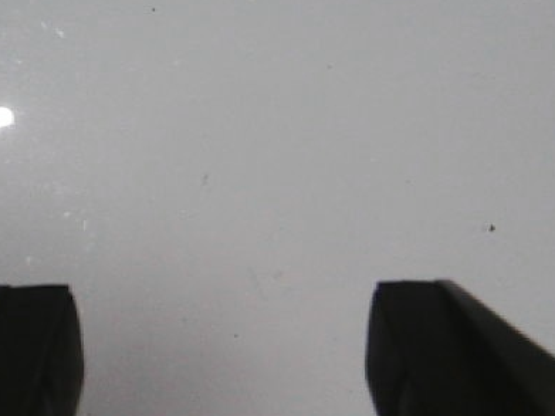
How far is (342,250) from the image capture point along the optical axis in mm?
359

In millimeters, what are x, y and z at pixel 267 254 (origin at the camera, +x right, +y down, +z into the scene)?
(-5, 23, 350)

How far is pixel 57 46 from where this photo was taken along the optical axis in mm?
381

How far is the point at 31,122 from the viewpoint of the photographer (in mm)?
358

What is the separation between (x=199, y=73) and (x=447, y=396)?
31.9 centimetres

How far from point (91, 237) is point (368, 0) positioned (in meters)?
0.23

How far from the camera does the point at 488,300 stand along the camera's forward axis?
36.2cm

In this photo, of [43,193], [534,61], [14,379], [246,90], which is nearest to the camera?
[14,379]

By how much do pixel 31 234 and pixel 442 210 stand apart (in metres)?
0.21

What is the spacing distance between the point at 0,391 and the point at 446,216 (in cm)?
31.8

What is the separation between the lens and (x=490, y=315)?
0.10 meters

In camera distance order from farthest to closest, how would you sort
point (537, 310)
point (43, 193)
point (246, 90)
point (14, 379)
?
point (246, 90), point (537, 310), point (43, 193), point (14, 379)

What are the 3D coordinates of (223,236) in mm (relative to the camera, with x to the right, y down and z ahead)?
(-27, 14, 350)

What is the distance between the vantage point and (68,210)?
34.1 cm

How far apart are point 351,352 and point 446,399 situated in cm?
24.9

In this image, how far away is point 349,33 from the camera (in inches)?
16.56

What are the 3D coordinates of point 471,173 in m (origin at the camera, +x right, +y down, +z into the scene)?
(0.105, -0.019, 0.392)

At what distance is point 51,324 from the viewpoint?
98 mm

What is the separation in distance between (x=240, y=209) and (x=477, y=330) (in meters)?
0.26

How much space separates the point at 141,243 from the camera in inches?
13.41

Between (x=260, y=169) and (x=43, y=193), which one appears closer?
(x=43, y=193)

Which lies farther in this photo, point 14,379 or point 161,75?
point 161,75

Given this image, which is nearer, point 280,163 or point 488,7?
point 280,163
